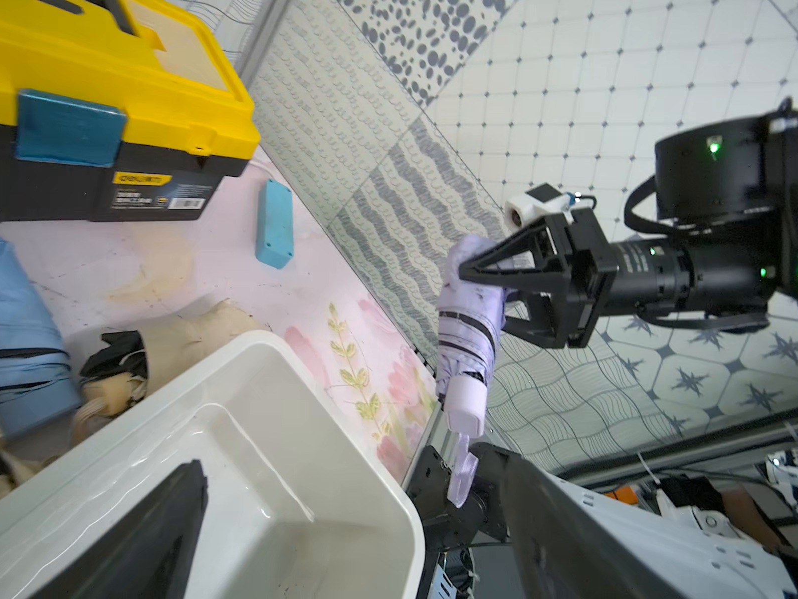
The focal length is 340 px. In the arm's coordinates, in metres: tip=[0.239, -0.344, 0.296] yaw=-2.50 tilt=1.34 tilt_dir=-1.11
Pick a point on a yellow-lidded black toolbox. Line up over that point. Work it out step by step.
Yellow-lidded black toolbox: at (60, 109)
Spot straight below the gripper: (132, 597)
Offset right in the image ≈ -0.188 m
Offset up in the image ≈ 0.233 m
Image right, in the arm's axes = (cos(yaw), sin(yaw)) = (cos(-2.50), sin(-2.50)) = (-0.801, -0.598)
Image up, in the arm's axes = (-sin(yaw), cos(yaw)) = (0.598, -0.801)
Move = offset right × image right + offset up × image up = -0.188 × (-0.801, -0.598) + 0.233 × (0.598, -0.801) = (0.290, -0.074) m
Target = tip + move = (0.239, -0.344) + (0.290, -0.074) = (0.529, -0.418) m
Distance to move = √(0.290² + (-0.074)²) = 0.299 m
Lined up to begin with (within 0.02 m)? 0.299 ≥ 0.02, so no
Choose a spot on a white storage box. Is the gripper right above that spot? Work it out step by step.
White storage box: at (312, 525)
Spot straight below the gripper: (132, 597)
Offset right in the image ≈ 0.130 m
Offset up in the image ≈ 0.054 m
Image right, in the arm's axes = (cos(yaw), sin(yaw)) = (cos(-2.50), sin(-2.50)) = (-0.801, -0.598)
Image up, in the arm's axes = (-sin(yaw), cos(yaw)) = (0.598, -0.801)
Move = offset right × image right + offset up × image up = 0.130 × (-0.801, -0.598) + 0.054 × (0.598, -0.801) = (-0.072, -0.121) m
Target = tip + move = (0.239, -0.344) + (-0.072, -0.121) = (0.167, -0.465) m
Distance to move = √((-0.072)² + (-0.121)²) = 0.141 m
Lined up (within 0.02 m)? 0.141 ≥ 0.02, so no
